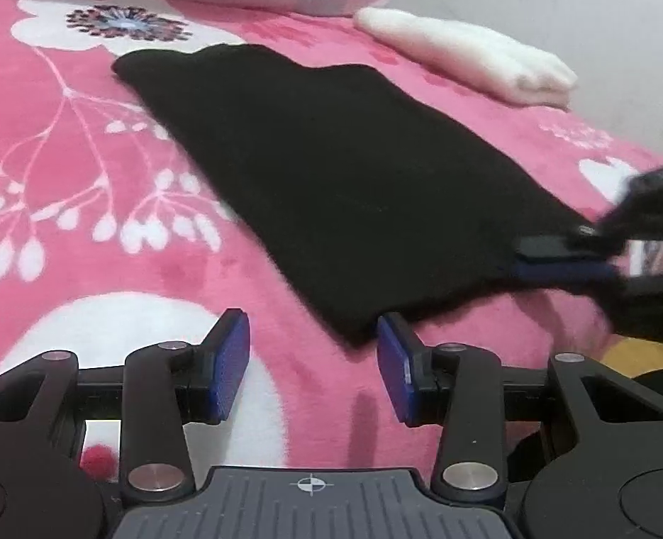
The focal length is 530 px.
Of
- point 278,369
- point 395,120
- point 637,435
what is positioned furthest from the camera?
point 395,120

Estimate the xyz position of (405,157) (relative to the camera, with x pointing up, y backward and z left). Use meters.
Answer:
(0.069, -0.323, -0.046)

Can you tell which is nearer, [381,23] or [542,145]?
[542,145]

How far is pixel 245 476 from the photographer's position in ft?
0.218

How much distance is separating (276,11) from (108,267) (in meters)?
0.611

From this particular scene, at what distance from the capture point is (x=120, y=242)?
195mm

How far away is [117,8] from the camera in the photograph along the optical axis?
491mm

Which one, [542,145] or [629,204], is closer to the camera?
[629,204]

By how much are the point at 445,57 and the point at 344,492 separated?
67.5cm

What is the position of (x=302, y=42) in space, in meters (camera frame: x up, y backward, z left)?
(0.265, -0.586, 0.034)

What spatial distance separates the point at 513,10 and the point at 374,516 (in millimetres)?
1661

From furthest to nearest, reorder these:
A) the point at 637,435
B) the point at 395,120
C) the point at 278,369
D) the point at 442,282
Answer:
the point at 395,120, the point at 442,282, the point at 278,369, the point at 637,435

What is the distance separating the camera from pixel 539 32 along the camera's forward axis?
1375mm

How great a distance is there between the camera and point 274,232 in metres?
0.223

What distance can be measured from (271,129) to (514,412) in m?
0.240

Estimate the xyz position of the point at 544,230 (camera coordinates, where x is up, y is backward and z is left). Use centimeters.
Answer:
(2.1, -30.3, -12.8)

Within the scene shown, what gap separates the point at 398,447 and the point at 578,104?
4.849 ft

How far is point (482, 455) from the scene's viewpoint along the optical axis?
71 millimetres

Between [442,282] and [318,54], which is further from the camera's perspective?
[318,54]

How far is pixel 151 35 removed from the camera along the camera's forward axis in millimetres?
445

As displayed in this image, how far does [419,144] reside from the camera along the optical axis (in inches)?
13.66

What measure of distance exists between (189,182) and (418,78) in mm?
446

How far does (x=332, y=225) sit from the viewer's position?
239 mm
